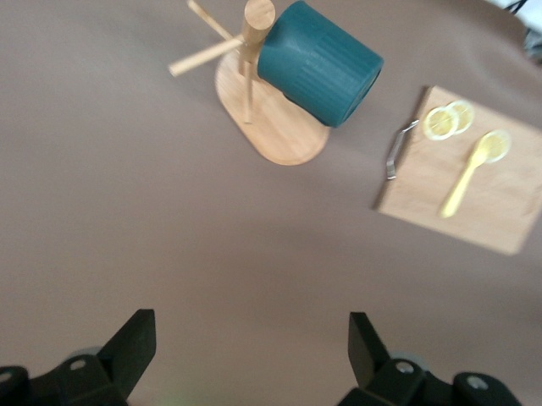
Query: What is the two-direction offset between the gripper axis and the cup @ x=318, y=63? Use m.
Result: Go 0.049 m to the right and 0.177 m up.
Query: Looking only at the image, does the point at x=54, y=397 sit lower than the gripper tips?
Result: Yes.
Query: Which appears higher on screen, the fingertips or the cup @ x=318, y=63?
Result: In the shot, the cup @ x=318, y=63 appears higher than the fingertips.
